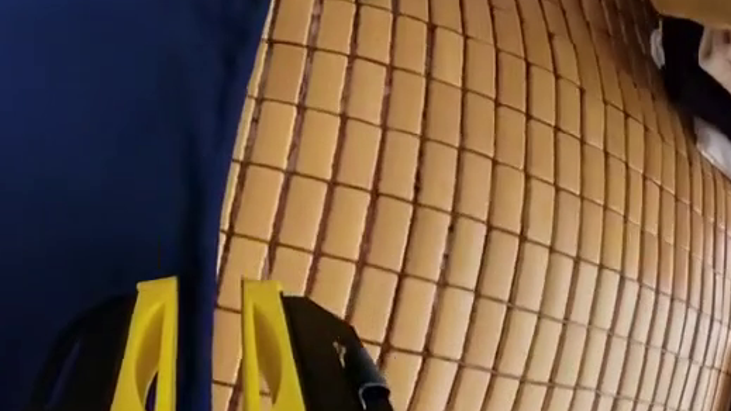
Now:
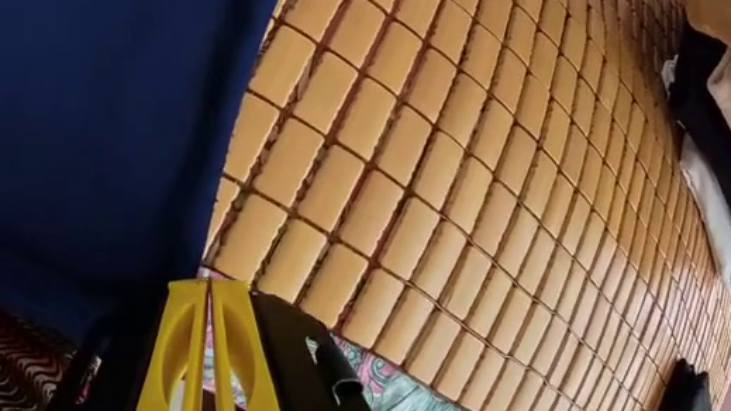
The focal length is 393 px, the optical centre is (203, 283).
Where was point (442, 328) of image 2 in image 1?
out of view
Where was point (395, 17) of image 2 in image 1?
[337, 181]
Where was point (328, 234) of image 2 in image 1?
hidden
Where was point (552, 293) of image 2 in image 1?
[568, 371]
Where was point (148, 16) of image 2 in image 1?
[123, 268]
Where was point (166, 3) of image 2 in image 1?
[134, 252]
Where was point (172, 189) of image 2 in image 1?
[181, 406]
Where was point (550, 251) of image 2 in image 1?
[555, 334]
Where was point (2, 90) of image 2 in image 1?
[35, 349]
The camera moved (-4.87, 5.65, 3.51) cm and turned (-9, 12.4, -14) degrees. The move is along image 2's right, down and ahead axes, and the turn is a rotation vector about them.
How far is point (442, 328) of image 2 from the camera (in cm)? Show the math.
In image 1: out of view, so can't triangulate
Depth by eye ≈ 16.8 cm
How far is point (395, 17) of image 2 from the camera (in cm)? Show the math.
In image 1: (337, 181)
Lens distortion: too large to triangulate
Depth by eye ≈ 14.2 cm
